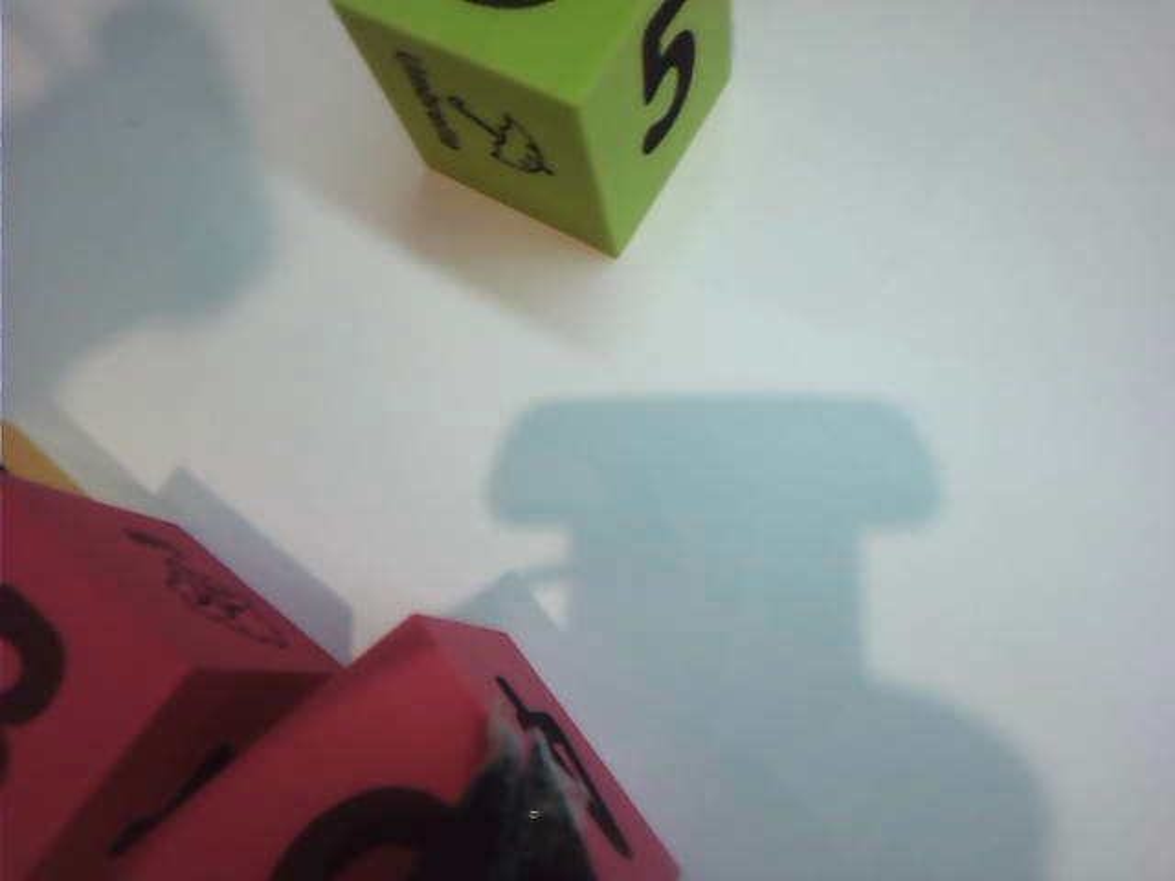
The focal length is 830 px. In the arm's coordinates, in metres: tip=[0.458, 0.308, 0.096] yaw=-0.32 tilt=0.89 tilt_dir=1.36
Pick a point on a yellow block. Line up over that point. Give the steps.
Yellow block: at (22, 457)
Going straight down, the gripper lands at: (588, 750)
Gap right in the picture ≈ -0.126 m
Gap up in the picture ≈ 0.056 m
Picture right, in the arm's axes = (cos(yaw), sin(yaw)) = (cos(-0.32), sin(-0.32)) = (0.949, -0.315)
Picture up, in the arm's axes = (-sin(yaw), cos(yaw)) = (0.315, 0.949)
Move = gap right × picture right + gap up × picture up = -0.126 × (0.949, -0.315) + 0.056 × (0.315, 0.949) = (-0.102, 0.093) m
New position = tip + move = (0.458, 0.308) + (-0.102, 0.093) = (0.356, 0.401) m
Distance to move = √((-0.102)² + 0.093²) = 0.138 m
Lined up before the move (within 0.02 m)? 0.138 ≥ 0.02, so no
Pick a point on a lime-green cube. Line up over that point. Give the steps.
Lime-green cube: at (560, 105)
Going straight down, the gripper lands at: (588, 750)
Gap right in the picture ≈ 0.000 m
Gap up in the picture ≈ 0.098 m
Picture right, in the arm's axes = (cos(yaw), sin(yaw)) = (cos(-0.32), sin(-0.32)) = (0.949, -0.315)
Picture up, in the arm's axes = (-sin(yaw), cos(yaw)) = (0.315, 0.949)
Move = gap right × picture right + gap up × picture up = 0.000 × (0.949, -0.315) + 0.098 × (0.315, 0.949) = (0.031, 0.093) m
New position = tip + move = (0.458, 0.308) + (0.031, 0.093) = (0.489, 0.401) m
Distance to move = √(0.031² + 0.093²) = 0.098 m
Lined up before the move (within 0.02 m)? 0.098 ≥ 0.02, so no
